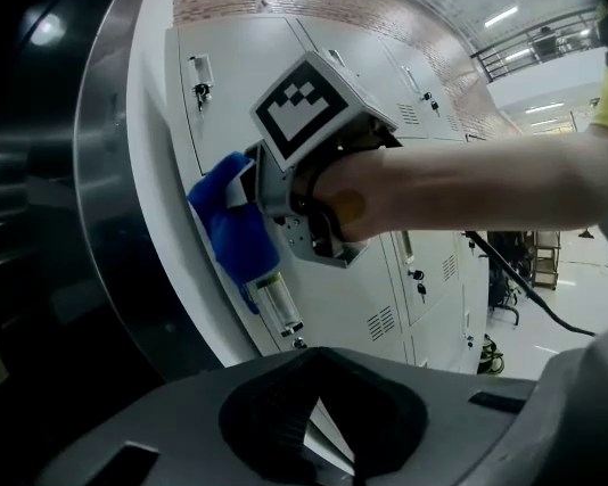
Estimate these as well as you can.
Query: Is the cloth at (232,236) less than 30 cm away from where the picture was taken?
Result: Yes.
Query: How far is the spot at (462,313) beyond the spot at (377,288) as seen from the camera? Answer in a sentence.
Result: The depth of the spot at (462,313) exceeds that of the spot at (377,288) by 12.1 cm.
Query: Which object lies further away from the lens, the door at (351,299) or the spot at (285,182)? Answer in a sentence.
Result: Checking the door at (351,299) against the spot at (285,182), the farther from the camera turns out to be the door at (351,299).
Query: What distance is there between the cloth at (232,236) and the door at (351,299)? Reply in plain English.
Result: Straight-line distance, the cloth at (232,236) to the door at (351,299): 22.7 cm.
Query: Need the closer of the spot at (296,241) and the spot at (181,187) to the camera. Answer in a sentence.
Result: Of the spot at (296,241) and the spot at (181,187), the one in front from the camera's view is the spot at (296,241).
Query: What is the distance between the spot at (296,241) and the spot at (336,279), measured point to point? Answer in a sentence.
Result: The distance of the spot at (296,241) from the spot at (336,279) is about 15.7 cm.
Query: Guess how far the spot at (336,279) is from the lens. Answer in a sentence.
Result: Along the camera's viewing axis, the spot at (336,279) is 29.0 cm out.
